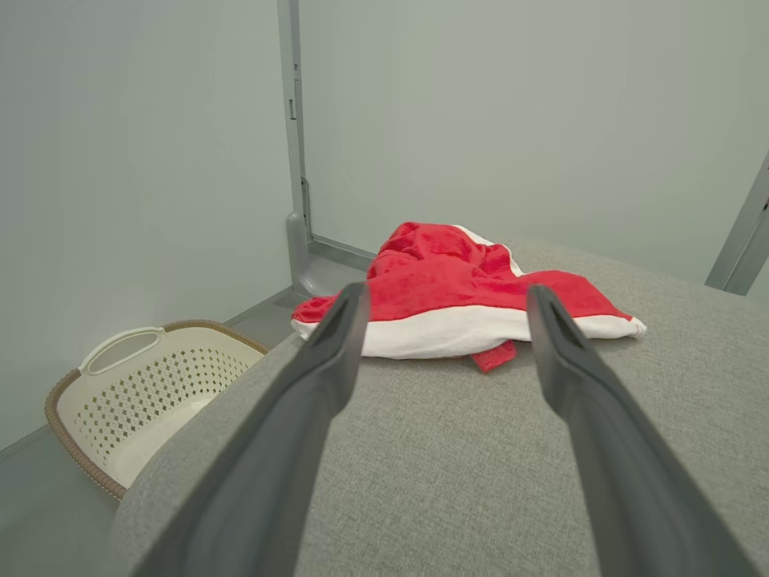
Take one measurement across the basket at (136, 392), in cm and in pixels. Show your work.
True span ~ 26.1 cm
Edges: (72, 458), (208, 320)
Span in pixels = sqrt((208 - 72)**2 + (458 - 320)**2) = 194 px
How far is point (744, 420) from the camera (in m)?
0.272
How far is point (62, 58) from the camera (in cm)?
42.8
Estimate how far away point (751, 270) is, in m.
0.711
